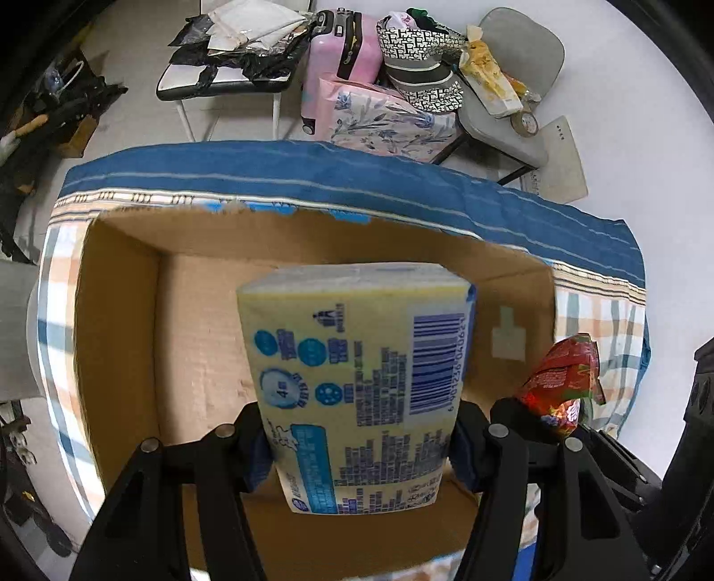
Q1. Which sits closer to the camera, the yellow tissue pack at (357, 384) or the red wipes packet at (564, 384), in this frame?
A1. yellow tissue pack

Q2. Which sits closer to the camera, the checked bedsheet at (588, 233) or point (507, 306), in this frame?
A2. point (507, 306)

Q3. Which sits closer to the camera, point (548, 313) or point (232, 433), in this frame?
A3. point (232, 433)

Q4. Which sits closer to the camera, point (294, 284) or point (349, 530), in this frame?
A4. point (294, 284)

Q5. Which sits closer to the camera, point (335, 95) or point (532, 238), in this frame?
A5. point (532, 238)

Q6. How long would a straight line from the checked bedsheet at (588, 233) to point (548, 313) be (cm)?
A6. 32.9

Q7. what's the real distance the yellow tissue pack at (357, 384) to the red wipes packet at (564, 384)
Use cm.
A7. 11.2

